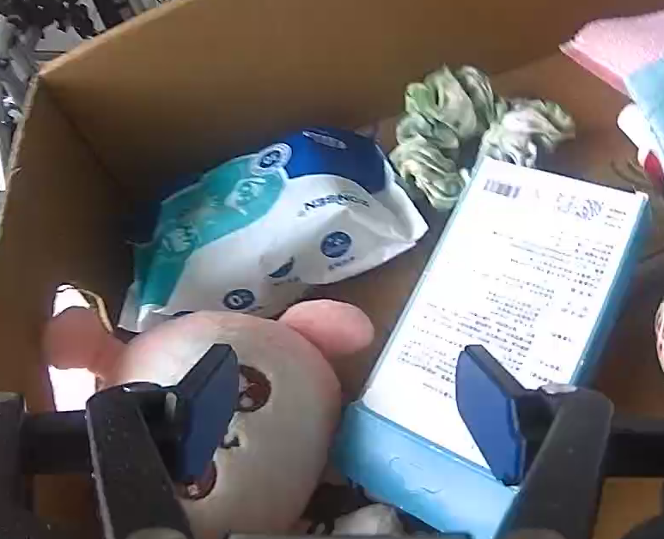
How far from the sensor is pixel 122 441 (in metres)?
0.084

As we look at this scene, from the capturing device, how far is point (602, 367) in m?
0.225

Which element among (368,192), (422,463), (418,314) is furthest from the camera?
(368,192)

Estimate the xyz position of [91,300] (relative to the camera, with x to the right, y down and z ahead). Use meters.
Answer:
(-0.105, 0.015, 0.268)

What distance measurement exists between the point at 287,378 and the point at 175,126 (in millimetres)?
170

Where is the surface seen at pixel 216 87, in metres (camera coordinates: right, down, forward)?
(-0.061, -0.094, 0.320)

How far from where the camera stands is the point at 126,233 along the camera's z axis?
0.336 meters

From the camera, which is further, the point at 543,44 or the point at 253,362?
the point at 543,44

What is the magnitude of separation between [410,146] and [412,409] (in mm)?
132

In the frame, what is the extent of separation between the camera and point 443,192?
0.285 m

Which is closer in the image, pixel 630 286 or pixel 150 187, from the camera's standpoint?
pixel 630 286

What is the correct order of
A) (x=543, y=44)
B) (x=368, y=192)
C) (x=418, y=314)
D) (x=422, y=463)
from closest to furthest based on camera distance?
1. (x=422, y=463)
2. (x=418, y=314)
3. (x=368, y=192)
4. (x=543, y=44)

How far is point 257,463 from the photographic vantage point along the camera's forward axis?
209 mm

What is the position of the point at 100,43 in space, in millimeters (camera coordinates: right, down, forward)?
(-119, -114, 298)

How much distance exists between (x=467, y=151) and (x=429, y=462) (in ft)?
0.510

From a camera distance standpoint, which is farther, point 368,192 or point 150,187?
point 150,187

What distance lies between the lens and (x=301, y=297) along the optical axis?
0.943 ft

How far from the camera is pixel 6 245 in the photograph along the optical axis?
246 millimetres

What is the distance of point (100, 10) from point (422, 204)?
88.6cm

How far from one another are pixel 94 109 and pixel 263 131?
94 mm

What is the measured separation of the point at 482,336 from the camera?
222mm

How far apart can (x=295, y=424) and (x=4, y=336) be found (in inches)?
4.60

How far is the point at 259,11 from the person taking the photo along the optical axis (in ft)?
0.975
